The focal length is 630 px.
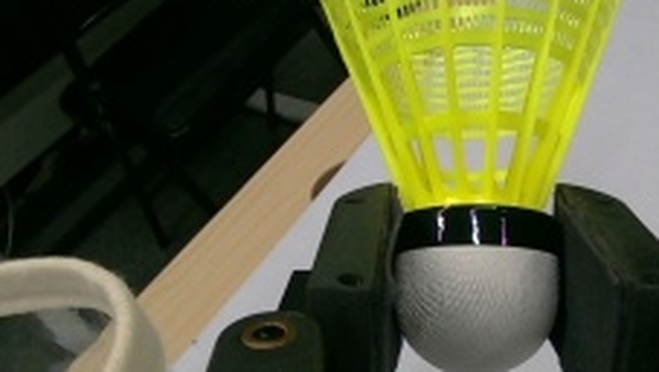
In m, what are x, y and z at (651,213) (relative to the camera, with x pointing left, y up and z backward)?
(-0.163, -0.013, -0.299)

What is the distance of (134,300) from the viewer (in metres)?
0.108

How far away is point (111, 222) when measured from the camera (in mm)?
1708

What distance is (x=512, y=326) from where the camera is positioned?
0.081 meters

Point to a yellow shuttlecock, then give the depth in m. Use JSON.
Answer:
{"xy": [477, 65], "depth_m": 0.082}

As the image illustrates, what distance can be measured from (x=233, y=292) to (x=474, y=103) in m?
0.345

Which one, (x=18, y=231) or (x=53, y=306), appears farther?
(x=18, y=231)

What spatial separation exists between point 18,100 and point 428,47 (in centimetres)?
155.8

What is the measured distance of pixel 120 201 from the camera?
175.8 centimetres

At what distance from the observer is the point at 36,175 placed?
1.928 m

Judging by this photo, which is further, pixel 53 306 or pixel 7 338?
pixel 7 338

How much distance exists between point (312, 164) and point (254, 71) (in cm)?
73.7

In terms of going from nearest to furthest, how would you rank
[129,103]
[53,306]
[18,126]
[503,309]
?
[503,309] → [53,306] → [129,103] → [18,126]

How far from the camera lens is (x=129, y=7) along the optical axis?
156.9cm

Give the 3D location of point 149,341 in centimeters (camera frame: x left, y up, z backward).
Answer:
(2.9, -2.6, -10.7)

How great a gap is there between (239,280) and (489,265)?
0.349 meters

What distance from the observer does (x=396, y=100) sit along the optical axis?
0.086 m

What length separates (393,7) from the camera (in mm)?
83
